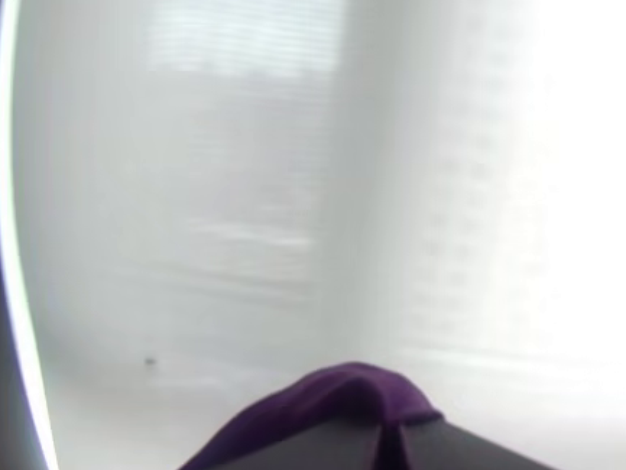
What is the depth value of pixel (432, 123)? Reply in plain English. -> The depth is 54.2 centimeters.
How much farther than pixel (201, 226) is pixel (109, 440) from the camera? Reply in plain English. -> Something like 11.6 centimeters.
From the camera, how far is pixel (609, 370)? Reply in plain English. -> Looks like 59.4 centimeters.
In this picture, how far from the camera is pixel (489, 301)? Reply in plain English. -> Depth: 58.9 centimeters.
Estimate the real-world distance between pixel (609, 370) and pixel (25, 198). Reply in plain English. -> roughly 86.4 centimeters
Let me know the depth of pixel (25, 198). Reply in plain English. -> Roughly 62.8 centimeters.
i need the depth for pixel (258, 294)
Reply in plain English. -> Around 62.0 centimeters.
